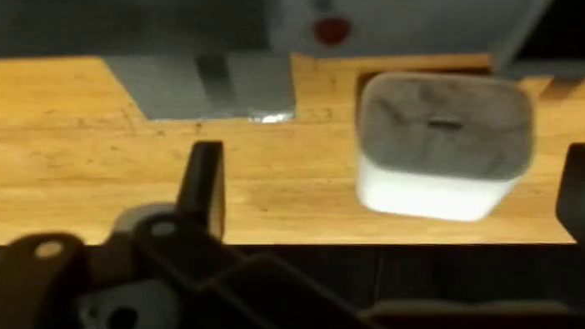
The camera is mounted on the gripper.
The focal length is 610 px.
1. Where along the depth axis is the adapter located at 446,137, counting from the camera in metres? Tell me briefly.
0.152 m.
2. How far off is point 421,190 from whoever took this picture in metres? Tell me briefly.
Around 0.158 m.
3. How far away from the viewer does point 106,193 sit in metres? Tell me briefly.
Roughly 0.283 m.
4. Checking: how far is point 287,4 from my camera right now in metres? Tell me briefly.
The camera is 0.079 m from point 287,4.
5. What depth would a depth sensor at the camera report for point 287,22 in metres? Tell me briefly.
Around 0.083 m.
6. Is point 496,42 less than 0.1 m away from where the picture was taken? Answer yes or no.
yes
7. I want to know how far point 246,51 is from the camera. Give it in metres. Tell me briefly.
About 0.090 m.
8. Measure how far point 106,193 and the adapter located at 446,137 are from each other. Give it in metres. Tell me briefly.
0.182 m or so.
